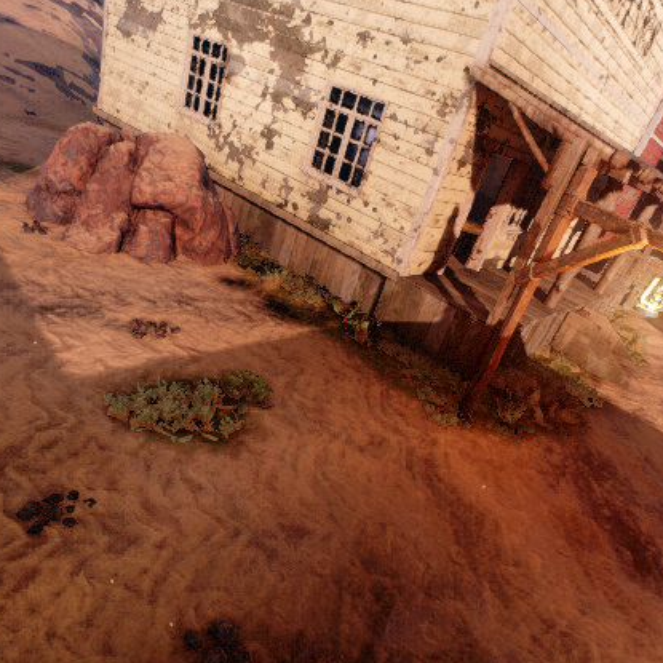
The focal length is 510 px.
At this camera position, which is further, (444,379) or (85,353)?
(444,379)

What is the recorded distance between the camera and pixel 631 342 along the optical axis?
13338 mm

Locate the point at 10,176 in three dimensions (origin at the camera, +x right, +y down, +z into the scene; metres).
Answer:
(-6.24, -2.92, 10.45)

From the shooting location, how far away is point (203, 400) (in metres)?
5.45

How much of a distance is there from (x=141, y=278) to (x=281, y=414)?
3658 millimetres

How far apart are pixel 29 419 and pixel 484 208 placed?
53.5ft

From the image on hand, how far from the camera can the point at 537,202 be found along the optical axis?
466 inches

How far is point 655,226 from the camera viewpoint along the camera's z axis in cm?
2528

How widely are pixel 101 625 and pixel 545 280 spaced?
11879mm

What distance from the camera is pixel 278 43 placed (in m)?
9.96

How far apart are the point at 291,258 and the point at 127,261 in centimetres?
326

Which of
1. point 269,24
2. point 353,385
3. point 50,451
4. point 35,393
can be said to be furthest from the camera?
point 269,24

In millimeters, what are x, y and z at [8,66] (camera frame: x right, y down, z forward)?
(-10093, -8126, 17270)

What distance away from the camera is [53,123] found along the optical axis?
15655mm

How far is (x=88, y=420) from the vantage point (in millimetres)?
4782

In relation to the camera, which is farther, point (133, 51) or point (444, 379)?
point (133, 51)

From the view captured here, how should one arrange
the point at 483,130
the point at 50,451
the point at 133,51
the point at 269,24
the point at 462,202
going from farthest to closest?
the point at 133,51 → the point at 269,24 → the point at 462,202 → the point at 483,130 → the point at 50,451

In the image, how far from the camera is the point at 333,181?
9.49m

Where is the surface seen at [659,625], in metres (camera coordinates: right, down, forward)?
(3.13, 2.81, 4.53)

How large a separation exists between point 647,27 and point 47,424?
1352 centimetres

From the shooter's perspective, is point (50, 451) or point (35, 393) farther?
point (35, 393)

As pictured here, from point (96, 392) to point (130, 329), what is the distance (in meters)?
1.46

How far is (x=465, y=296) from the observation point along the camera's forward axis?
29.3ft
